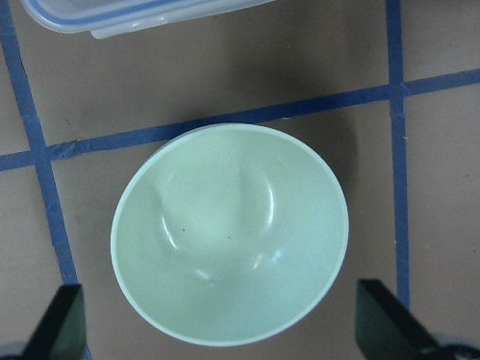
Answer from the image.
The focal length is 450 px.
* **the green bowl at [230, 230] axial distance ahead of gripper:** 15 centimetres
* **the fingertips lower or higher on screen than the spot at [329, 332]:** Higher
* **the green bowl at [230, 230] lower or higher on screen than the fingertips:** Higher
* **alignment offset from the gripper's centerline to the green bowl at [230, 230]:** Right: 2 centimetres; down: 3 centimetres
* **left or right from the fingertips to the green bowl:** Right
